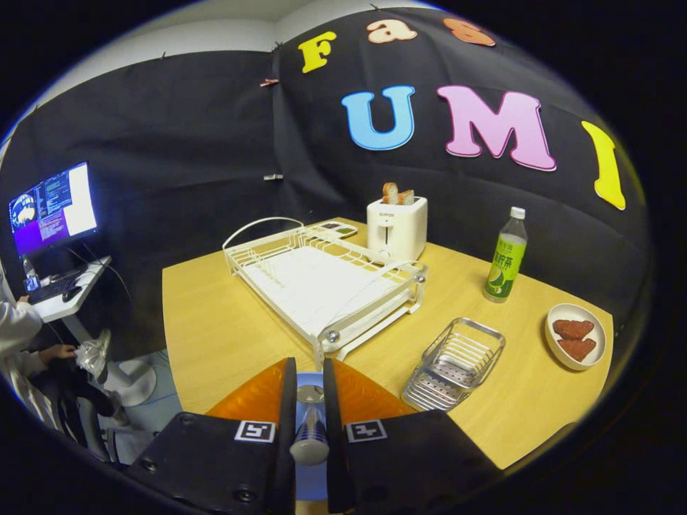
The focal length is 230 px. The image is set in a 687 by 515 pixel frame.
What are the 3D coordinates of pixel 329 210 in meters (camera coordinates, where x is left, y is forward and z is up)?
(0.064, 1.122, 0.263)

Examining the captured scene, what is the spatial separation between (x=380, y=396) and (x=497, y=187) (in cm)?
70.6

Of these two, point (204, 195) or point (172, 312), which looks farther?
point (204, 195)

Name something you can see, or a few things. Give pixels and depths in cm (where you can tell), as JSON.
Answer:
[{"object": "white toaster", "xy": [396, 227], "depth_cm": 50.7}, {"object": "white wire dish rack", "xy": [320, 282]}, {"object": "green drink bottle", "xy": [506, 258], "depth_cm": 36.3}, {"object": "light wooden table", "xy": [220, 321], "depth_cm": 38.6}, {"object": "shiny metal wire basket", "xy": [454, 363]}]

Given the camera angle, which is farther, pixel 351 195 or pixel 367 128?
pixel 351 195

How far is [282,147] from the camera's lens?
1.106m

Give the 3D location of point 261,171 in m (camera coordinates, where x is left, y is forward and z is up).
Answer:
(0.410, 1.090, 0.521)

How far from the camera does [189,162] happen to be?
79.7cm

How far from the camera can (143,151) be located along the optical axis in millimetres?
610

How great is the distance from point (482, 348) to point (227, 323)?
1.476ft

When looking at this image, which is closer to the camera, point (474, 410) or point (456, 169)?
point (474, 410)

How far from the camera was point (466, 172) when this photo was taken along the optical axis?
0.600 m

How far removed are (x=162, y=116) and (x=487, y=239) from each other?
1.381 m

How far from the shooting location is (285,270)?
54.9cm

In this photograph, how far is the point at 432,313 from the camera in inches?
15.91

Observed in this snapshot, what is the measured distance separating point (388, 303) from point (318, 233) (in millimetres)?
290

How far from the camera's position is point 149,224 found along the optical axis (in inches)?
29.27

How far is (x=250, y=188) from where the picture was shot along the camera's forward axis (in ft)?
3.528
